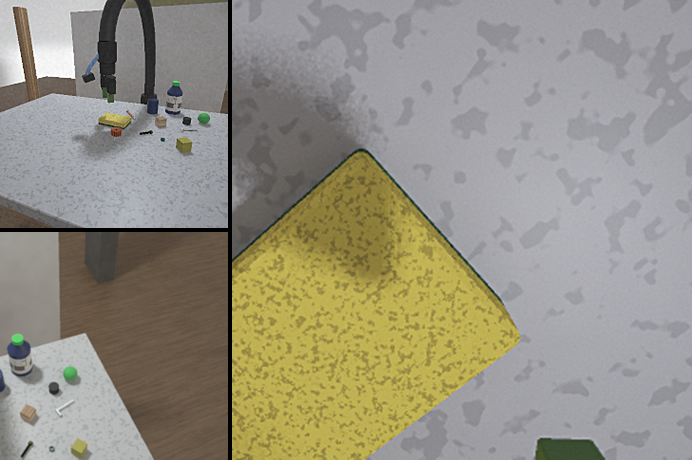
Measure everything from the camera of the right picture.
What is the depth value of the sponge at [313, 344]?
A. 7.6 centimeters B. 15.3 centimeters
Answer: B
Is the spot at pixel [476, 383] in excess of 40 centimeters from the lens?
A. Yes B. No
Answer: B
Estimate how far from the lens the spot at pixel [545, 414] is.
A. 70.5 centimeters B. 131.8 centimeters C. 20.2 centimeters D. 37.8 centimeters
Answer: C
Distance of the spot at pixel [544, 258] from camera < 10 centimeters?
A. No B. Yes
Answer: A
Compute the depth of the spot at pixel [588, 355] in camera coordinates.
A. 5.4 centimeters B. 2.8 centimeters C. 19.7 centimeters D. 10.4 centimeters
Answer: C
